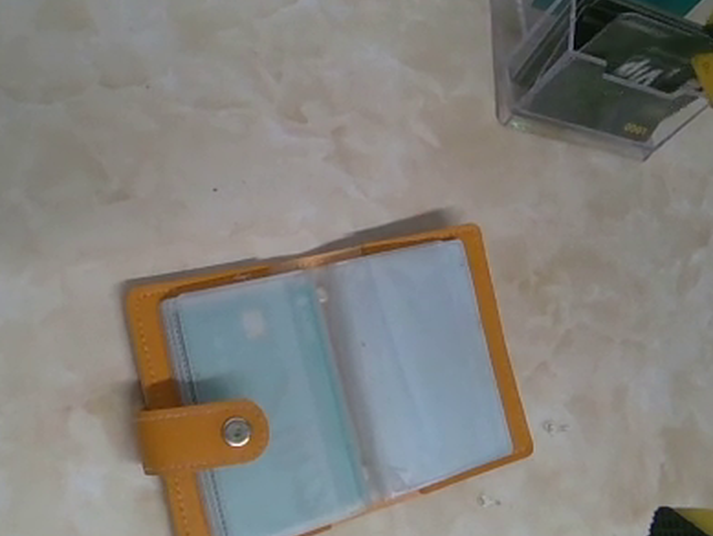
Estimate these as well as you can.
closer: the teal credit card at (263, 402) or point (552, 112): teal credit card at (263, 402)
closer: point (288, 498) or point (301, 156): point (288, 498)
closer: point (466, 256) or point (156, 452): point (156, 452)
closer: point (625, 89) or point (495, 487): point (495, 487)
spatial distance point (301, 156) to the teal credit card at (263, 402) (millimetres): 105
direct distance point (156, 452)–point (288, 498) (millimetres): 55
